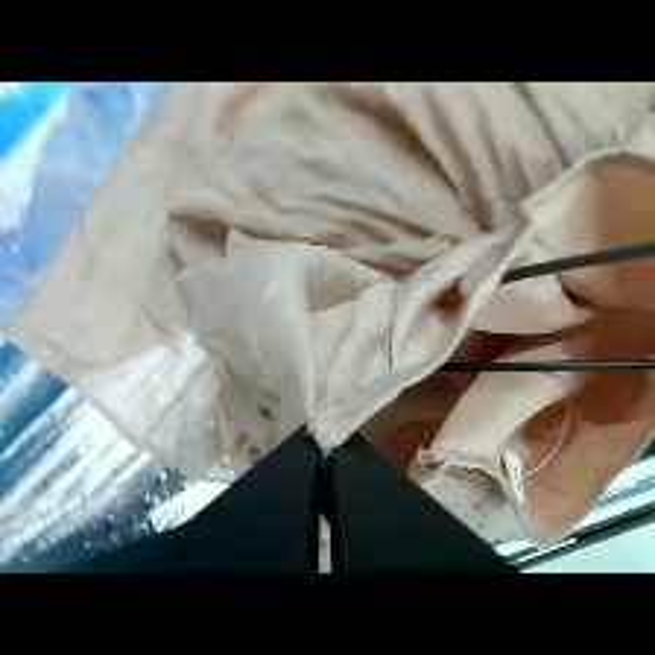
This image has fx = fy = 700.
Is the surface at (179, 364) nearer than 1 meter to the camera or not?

Yes

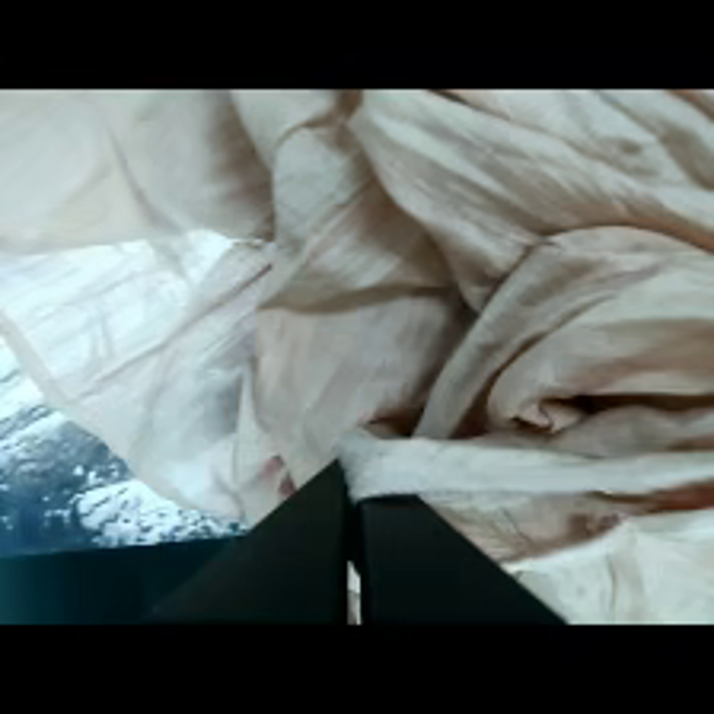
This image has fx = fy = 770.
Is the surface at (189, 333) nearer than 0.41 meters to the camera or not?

Yes

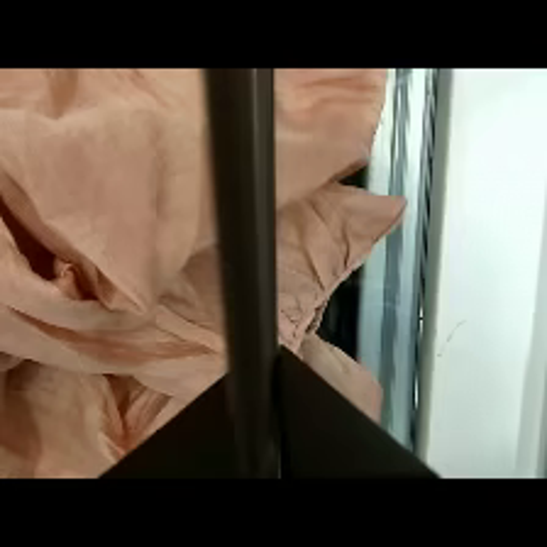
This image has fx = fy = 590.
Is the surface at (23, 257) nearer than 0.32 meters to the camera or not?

Yes

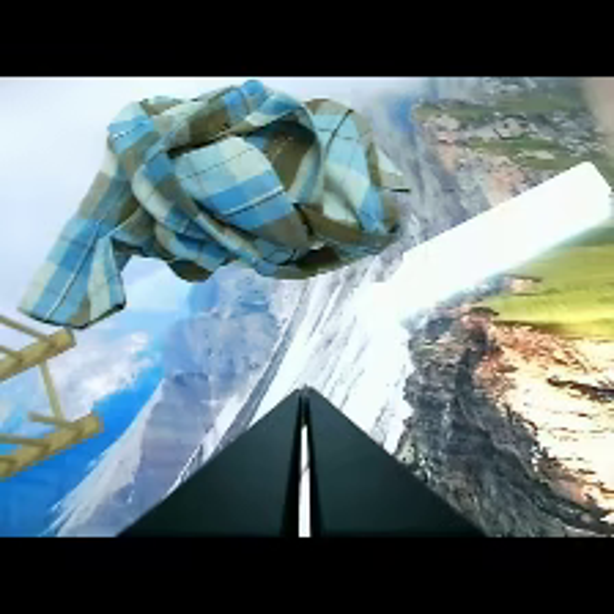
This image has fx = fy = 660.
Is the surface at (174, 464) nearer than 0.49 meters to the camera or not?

No

